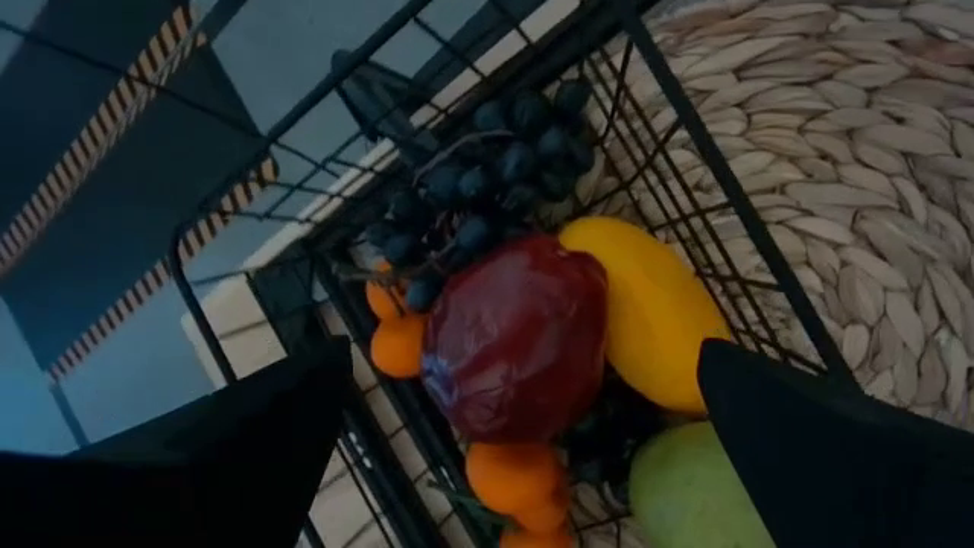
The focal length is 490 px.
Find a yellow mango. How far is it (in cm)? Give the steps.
Position in the image: (655, 305)
Edge pixels: (604, 217), (702, 413)
Apparent size = √((702 − 604)² + (413 − 217)²) = 219 px
True size ≈ 9.9 cm
Distance from the camera = focal length × true size ÷ apparent size = 490 × 9.9 ÷ 219 = 22.2 cm
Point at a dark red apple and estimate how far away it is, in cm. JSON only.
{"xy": [515, 338], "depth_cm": 18.1}
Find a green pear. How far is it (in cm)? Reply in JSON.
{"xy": [703, 490], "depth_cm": 18.2}
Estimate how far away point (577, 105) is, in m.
0.24
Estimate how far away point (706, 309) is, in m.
0.22
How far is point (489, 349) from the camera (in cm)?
18.4
